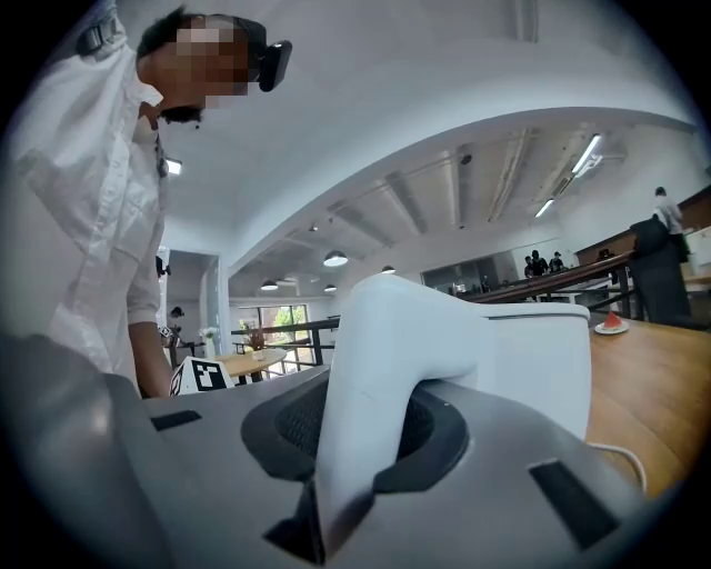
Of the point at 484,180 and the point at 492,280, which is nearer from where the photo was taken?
the point at 484,180

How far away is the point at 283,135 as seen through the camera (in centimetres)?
175.9

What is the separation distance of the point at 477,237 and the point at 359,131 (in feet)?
15.910

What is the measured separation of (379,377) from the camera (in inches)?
2.73

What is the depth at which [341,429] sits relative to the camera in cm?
6.7

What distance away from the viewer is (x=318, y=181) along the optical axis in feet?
4.814

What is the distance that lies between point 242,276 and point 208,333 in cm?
410.1

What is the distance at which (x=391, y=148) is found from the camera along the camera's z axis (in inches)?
42.48

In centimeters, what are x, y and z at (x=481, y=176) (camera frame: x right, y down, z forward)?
(268.7, -234.3, 275.0)

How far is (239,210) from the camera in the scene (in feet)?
8.053

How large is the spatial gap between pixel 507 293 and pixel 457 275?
4.926 m

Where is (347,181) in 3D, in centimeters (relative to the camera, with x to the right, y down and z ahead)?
(-8.8, -89.4, 132.2)

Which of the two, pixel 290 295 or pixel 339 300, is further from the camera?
pixel 339 300

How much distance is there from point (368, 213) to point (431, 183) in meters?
1.598

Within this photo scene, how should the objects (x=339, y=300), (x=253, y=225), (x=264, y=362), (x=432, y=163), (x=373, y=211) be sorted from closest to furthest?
(x=264, y=362), (x=253, y=225), (x=432, y=163), (x=373, y=211), (x=339, y=300)

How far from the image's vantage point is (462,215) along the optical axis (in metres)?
4.170

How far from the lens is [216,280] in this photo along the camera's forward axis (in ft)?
7.990
